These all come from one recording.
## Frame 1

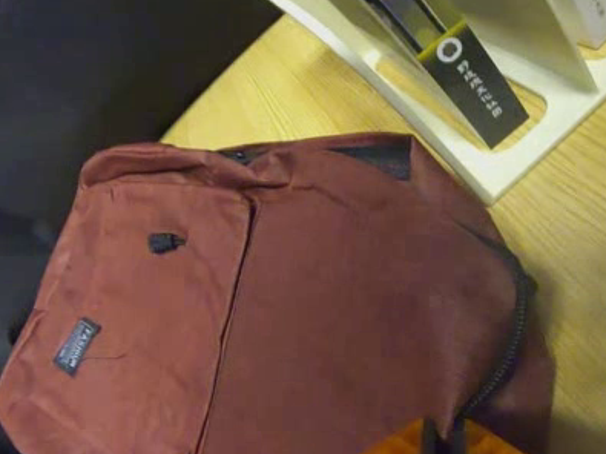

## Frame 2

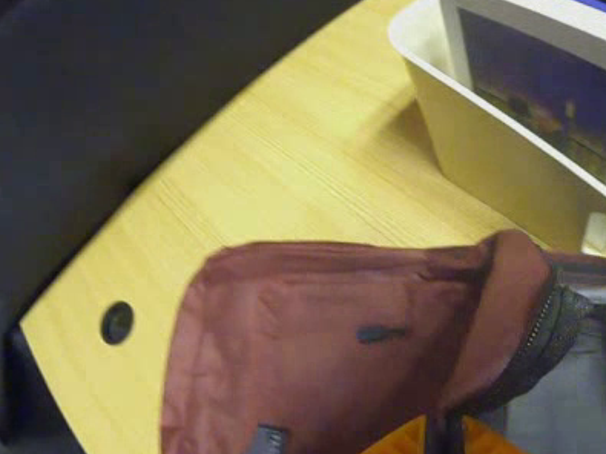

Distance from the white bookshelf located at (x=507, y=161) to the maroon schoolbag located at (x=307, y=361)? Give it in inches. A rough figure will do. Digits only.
9
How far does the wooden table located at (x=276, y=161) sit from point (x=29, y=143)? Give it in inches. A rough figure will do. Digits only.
11
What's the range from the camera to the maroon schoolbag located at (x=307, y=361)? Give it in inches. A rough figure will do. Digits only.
15
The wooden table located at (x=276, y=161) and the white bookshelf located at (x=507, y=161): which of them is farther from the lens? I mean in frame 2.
wooden table
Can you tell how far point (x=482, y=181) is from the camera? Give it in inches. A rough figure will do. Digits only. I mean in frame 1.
10
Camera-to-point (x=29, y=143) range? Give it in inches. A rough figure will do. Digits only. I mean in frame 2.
17
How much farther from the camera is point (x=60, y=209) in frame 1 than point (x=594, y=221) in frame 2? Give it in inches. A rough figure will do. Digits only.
15
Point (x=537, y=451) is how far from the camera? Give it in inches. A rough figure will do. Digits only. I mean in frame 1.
6
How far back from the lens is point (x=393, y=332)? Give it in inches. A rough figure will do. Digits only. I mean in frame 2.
15
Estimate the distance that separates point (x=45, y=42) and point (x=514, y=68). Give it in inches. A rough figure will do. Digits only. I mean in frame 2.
16
